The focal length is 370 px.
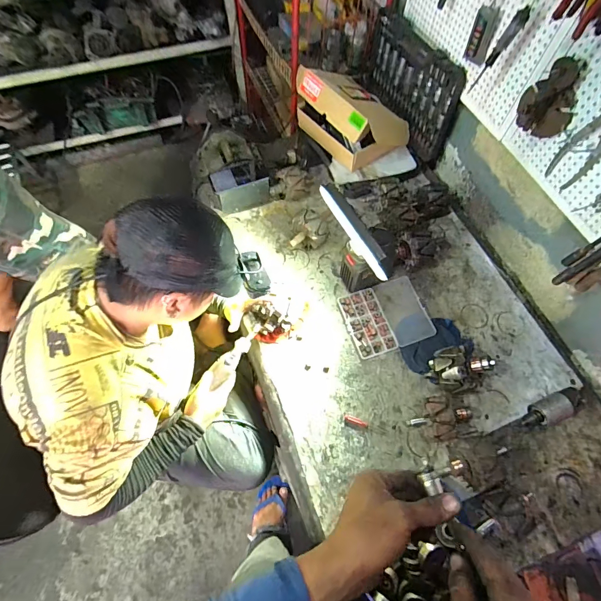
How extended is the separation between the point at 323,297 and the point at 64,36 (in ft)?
5.38

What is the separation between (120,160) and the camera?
77.33 inches

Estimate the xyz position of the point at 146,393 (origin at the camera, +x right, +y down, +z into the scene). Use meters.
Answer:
(-0.270, 0.163, 0.641)

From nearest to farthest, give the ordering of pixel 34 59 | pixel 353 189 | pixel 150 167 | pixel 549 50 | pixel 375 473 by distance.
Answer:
pixel 375 473 < pixel 549 50 < pixel 353 189 < pixel 34 59 < pixel 150 167

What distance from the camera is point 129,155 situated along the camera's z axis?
77.71 inches

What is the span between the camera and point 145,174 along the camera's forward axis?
2.04m

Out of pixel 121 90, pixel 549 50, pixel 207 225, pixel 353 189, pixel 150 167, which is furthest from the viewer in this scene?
pixel 150 167

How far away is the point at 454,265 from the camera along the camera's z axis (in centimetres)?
103.9

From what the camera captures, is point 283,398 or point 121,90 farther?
point 121,90

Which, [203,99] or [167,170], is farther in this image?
[167,170]

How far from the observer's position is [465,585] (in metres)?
0.33

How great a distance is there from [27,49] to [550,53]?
74.59 inches

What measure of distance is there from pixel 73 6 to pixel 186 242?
1.83 m

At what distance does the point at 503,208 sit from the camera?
1004 mm

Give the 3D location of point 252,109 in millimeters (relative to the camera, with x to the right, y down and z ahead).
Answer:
(-251, -996, 1903)

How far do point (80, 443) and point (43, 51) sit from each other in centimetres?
175.7

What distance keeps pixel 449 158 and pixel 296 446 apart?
3.134ft

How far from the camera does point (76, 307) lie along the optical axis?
0.57 metres

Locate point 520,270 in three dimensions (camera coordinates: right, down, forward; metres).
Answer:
(0.624, -0.085, 1.036)

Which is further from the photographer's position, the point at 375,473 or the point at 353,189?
the point at 353,189

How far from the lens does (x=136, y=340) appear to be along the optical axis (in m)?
0.66

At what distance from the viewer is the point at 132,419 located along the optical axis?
0.62 m

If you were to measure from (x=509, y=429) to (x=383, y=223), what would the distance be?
0.60 meters
